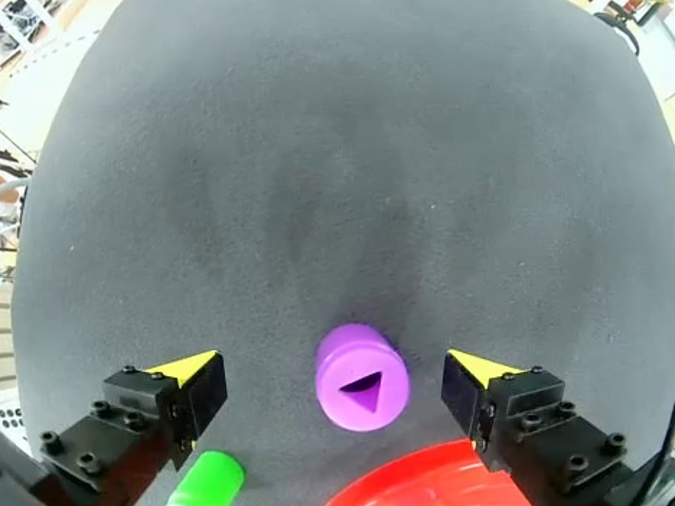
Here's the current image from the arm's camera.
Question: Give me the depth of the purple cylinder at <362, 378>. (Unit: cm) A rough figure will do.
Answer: 9 centimeters

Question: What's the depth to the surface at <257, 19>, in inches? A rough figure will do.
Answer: 7 inches

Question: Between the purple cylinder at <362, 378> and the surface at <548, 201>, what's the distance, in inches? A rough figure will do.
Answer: 6 inches

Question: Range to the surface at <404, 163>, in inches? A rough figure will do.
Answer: 6 inches

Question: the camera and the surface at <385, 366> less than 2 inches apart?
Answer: no

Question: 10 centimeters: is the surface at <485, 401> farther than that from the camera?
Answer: no

